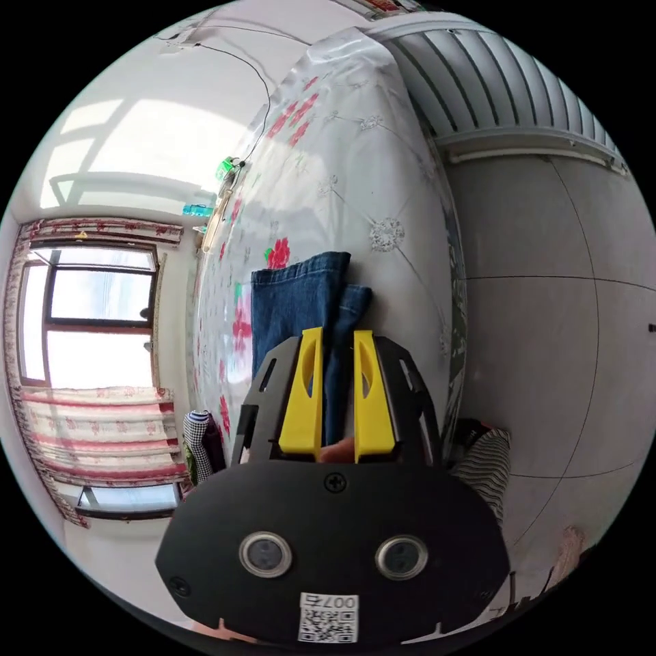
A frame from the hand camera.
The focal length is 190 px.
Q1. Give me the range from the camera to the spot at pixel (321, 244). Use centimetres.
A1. about 24.0cm

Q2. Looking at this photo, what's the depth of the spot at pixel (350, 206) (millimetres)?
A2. about 203mm

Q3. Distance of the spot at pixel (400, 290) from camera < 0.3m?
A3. yes

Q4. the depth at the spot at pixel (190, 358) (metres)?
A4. about 1.763m

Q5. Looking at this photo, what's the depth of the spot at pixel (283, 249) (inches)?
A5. about 12.4in

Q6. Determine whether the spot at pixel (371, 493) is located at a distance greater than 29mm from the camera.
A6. yes

